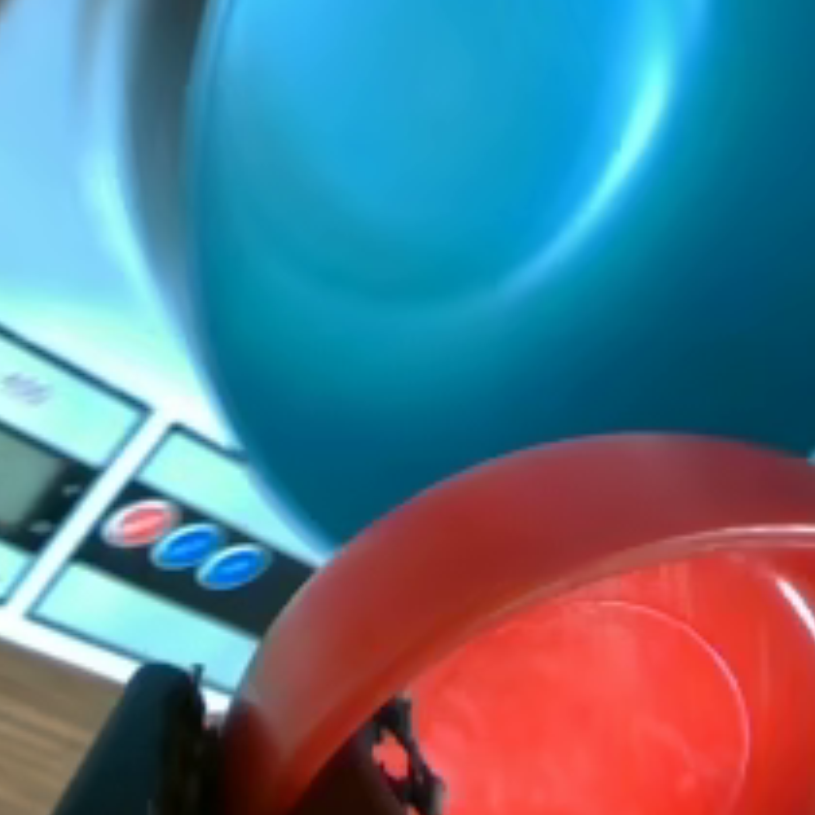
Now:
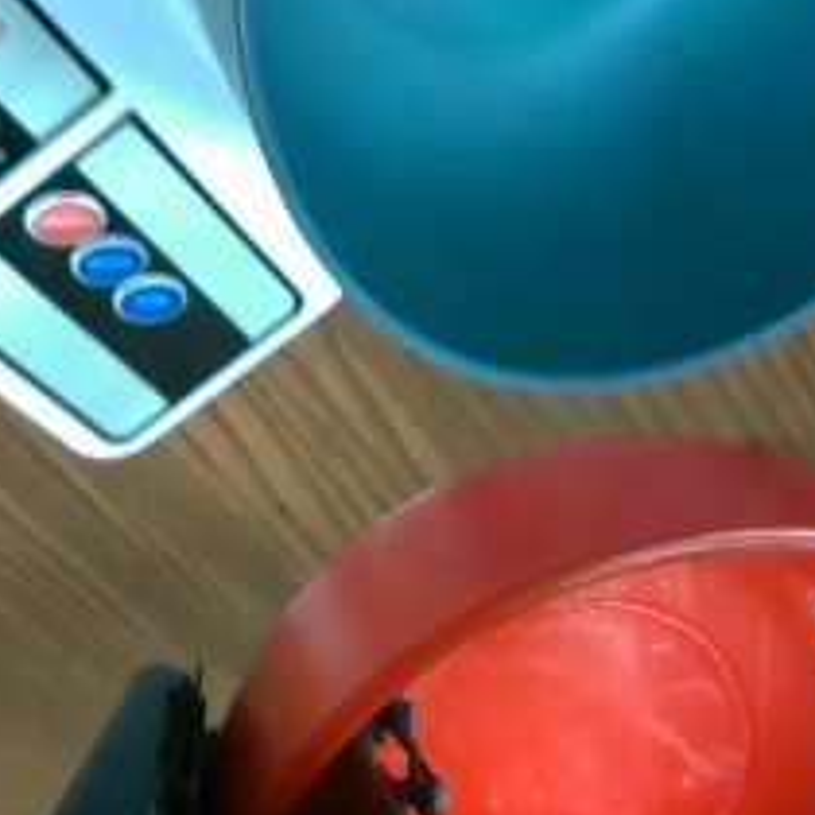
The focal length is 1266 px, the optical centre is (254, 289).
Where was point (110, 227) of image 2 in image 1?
[181, 518]
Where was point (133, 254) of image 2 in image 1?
[207, 534]
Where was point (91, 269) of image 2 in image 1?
[172, 557]
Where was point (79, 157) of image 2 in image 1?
[138, 471]
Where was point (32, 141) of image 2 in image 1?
[94, 470]
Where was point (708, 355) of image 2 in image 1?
hidden
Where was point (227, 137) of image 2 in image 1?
hidden
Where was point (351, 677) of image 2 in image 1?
on the gripper
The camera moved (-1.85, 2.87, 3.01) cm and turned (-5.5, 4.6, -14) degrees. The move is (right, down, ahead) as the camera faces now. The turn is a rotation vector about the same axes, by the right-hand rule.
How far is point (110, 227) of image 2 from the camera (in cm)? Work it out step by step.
In image 1: (181, 518)
Lens distortion: small
With the camera's turn undone = (181, 518) rotated by (5.5, -4.6, 14) degrees = (42, 360)
Parallax in y = 360 − 227 = 133 px
Pixels from centre = 360 − 289 = 71 px
Depth = (focal length × move down − pixels from centre × move ahead) ÷ parallax = (1266 × 2.87 − 71 × 3.01) ÷ 133 = (3633.42 − 213.71) ÷ 133 = 3419.71 ÷ 133 = 25.7 cm
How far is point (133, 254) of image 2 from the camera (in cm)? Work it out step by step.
In image 1: (207, 534)
Lens distortion: small
With the camera's turn undone = (207, 534) rotated by (5.5, -4.6, 14) degrees = (64, 382)
Parallax in y = 382 − 254 = 128 px
Pixels from centre = 382 − 289 = 93 px
Depth = (focal length × move down − pixels from centre × move ahead) ÷ parallax = (1266 × 2.87 − 93 × 3.01) ÷ 128 = (3633.42 − 279.93) ÷ 128 = 3353.49 ÷ 128 = 26.2 cm
